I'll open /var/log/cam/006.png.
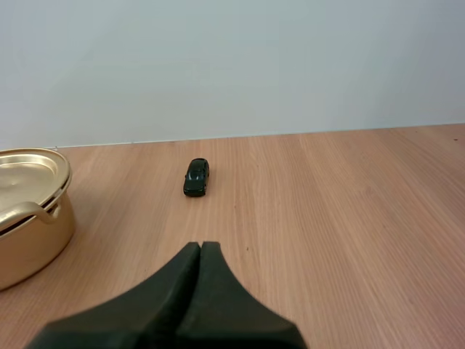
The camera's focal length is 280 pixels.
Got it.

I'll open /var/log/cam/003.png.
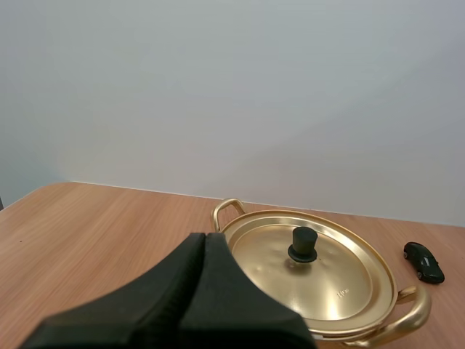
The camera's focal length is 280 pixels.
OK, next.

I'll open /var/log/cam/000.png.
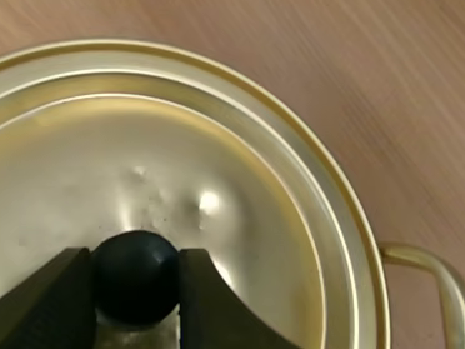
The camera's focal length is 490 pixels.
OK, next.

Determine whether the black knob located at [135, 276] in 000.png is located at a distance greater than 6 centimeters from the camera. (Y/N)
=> Y
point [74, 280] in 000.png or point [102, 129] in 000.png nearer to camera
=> The closer one is point [74, 280] in 000.png.
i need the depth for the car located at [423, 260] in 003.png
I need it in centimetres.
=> Estimated at 37.5 centimeters.
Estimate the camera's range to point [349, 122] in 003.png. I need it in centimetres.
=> Somewhere near 44.7 centimeters.
